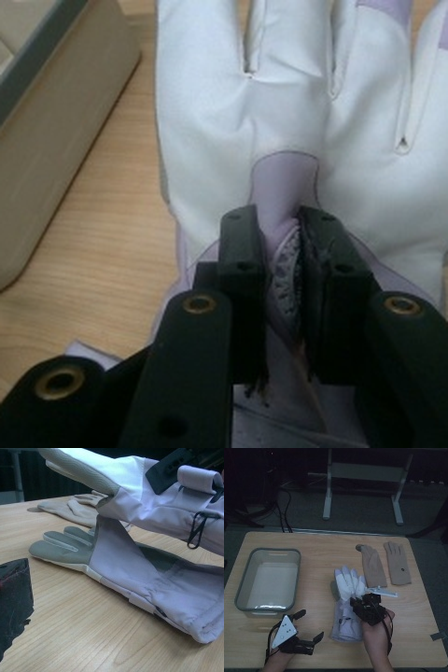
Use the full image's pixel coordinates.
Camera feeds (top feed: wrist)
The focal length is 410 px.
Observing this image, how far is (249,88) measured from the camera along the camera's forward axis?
11.5 cm

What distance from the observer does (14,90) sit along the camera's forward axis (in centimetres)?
24.2

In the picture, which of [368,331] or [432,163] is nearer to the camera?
[368,331]

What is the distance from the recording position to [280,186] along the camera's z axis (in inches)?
4.30

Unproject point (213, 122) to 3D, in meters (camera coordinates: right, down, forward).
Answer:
(-0.003, -0.029, 0.117)

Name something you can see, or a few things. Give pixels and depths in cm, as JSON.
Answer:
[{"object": "white glove", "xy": [309, 120], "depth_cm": 11.3}]

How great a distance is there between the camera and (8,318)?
0.856 feet

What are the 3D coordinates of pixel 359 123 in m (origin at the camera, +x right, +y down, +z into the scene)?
(0.043, -0.031, 0.126)

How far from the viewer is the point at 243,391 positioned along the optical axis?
89 millimetres

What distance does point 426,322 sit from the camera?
6.5cm

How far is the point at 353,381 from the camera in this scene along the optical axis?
8.0cm

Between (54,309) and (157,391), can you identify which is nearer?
(157,391)

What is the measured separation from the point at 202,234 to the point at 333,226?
0.048 meters

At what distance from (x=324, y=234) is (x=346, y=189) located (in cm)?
3.9

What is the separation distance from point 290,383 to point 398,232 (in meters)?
0.061

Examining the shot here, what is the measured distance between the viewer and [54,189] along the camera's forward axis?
28.9 centimetres

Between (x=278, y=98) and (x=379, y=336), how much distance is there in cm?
7.1

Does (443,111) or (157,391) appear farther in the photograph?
(443,111)
